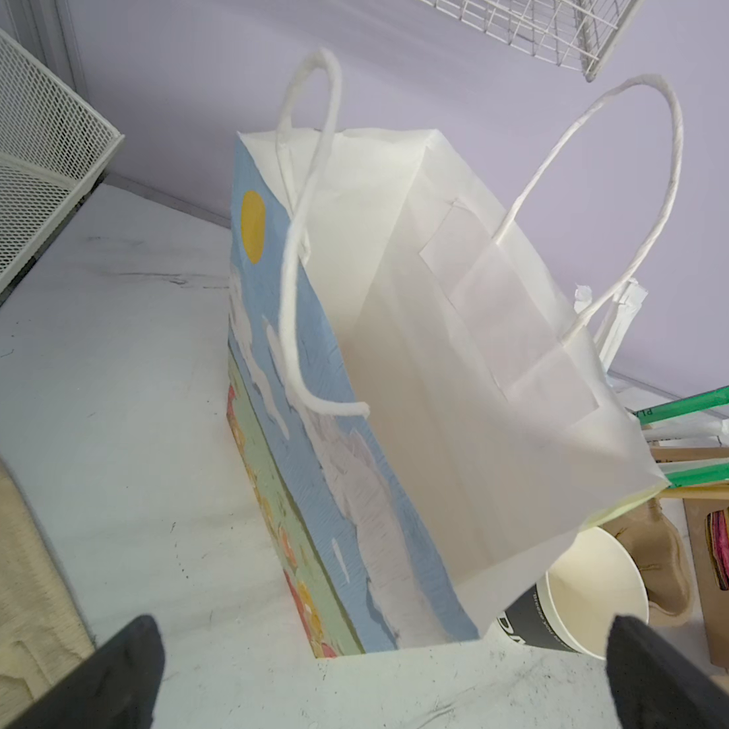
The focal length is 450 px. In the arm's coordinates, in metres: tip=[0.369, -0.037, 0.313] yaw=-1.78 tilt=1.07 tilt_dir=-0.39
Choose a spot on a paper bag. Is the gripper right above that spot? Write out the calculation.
Paper bag: at (426, 553)
Spot straight below the gripper: (263, 688)
Gap right in the picture ≈ 0.022 m
Gap up in the picture ≈ 0.027 m
Picture right, in the arm's axes = (cos(yaw), sin(yaw)) = (cos(-1.78), sin(-1.78)) = (-0.208, -0.978)
Picture up, in the arm's axes = (-sin(yaw), cos(yaw)) = (0.978, -0.208)
Move = gap right × picture right + gap up × picture up = 0.022 × (-0.208, -0.978) + 0.027 × (0.978, -0.208) = (0.022, -0.027) m
New position = tip + move = (0.369, -0.037) + (0.022, -0.027) = (0.391, -0.064) m
Length of the move = √(0.022² + (-0.027)²) = 0.035 m
Lined up (within 0.02 m)? 0.035 ≥ 0.02, so no
